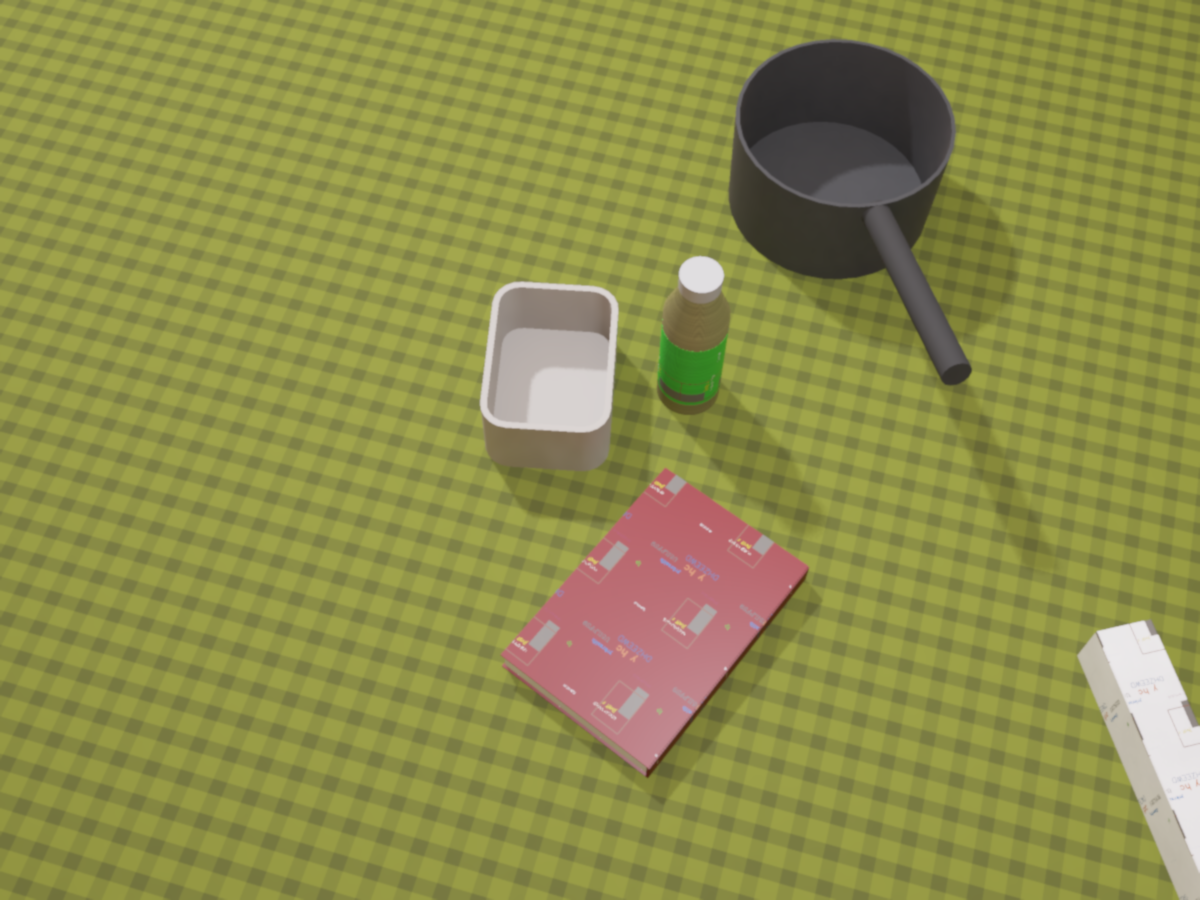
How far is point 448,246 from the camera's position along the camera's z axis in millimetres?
1206

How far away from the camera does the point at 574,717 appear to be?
1011 millimetres

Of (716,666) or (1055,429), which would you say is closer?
(716,666)

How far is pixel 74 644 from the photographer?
1035 millimetres

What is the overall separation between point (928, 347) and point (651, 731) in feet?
1.065

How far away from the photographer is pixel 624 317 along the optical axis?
117.4 centimetres

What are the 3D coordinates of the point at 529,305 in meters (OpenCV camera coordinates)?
(-0.054, -0.110, 1.137)

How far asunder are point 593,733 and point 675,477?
196 mm

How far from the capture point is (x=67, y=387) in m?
1.136

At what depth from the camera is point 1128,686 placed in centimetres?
98.1

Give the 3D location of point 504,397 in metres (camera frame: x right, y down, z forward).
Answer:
(-0.073, -0.040, 1.133)

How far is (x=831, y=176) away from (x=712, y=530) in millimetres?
356

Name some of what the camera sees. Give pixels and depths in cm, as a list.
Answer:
- pot (847,154): 125.2 cm
- bin (550,376): 114.2 cm

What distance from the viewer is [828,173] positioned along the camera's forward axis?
124.2cm

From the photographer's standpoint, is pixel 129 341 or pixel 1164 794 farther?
pixel 129 341

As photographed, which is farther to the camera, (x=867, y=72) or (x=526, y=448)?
(x=867, y=72)

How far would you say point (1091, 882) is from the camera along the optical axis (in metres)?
0.962

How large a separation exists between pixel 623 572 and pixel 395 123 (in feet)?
1.539
